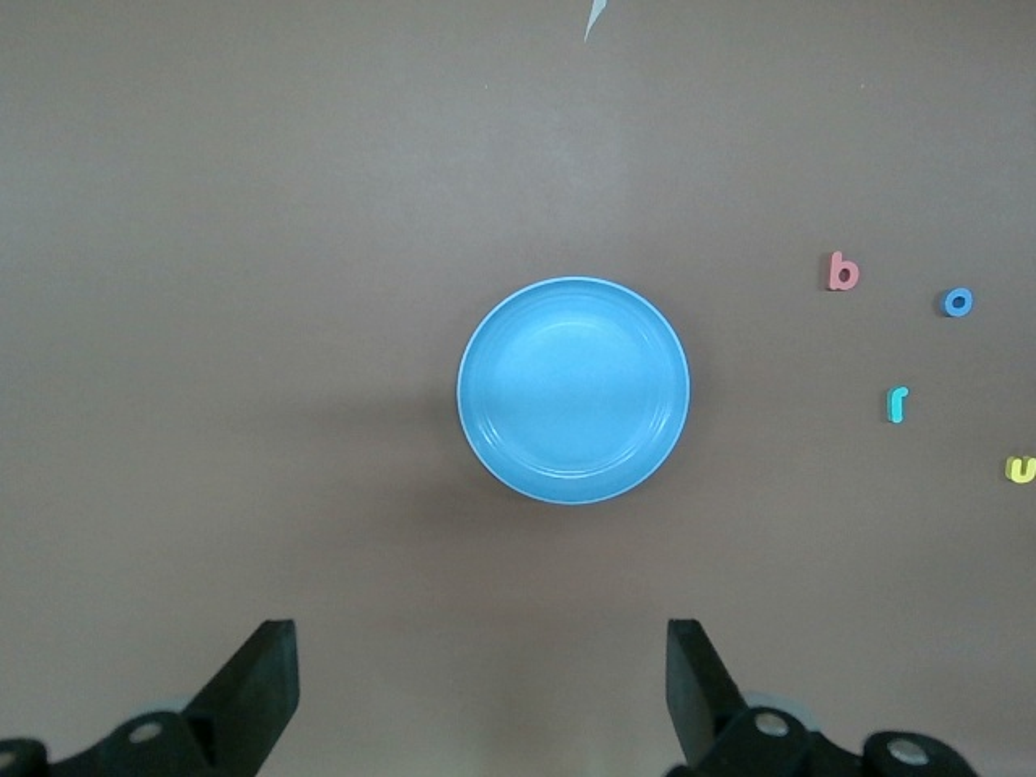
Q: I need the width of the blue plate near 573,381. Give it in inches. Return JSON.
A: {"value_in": 7.7}
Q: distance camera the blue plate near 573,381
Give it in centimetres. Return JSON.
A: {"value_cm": 54.8}
